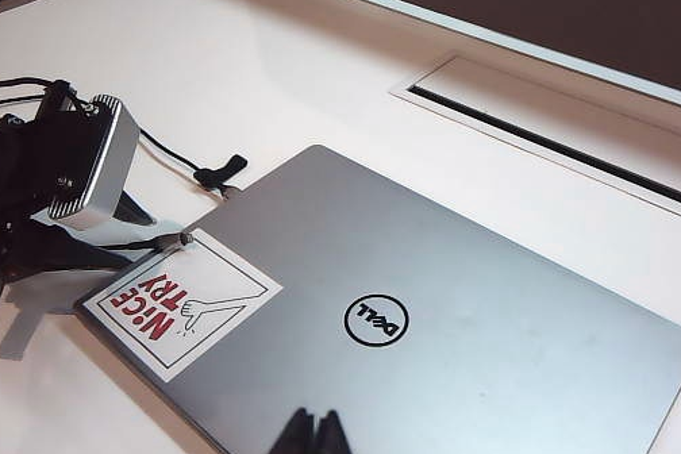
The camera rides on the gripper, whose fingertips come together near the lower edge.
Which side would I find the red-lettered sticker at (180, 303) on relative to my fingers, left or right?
That's left.
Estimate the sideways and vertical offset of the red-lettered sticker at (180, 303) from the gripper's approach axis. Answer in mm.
Move the gripper 122 millimeters left and 182 millimeters down.
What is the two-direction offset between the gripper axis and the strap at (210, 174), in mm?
To center the strap at (210, 174) on the tool axis, the gripper moves 137 millimeters left and 169 millimeters down.
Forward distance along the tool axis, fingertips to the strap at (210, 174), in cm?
About 38.0 centimeters along the axis.
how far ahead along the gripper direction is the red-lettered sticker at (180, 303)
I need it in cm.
Approx. 23.7 centimeters.
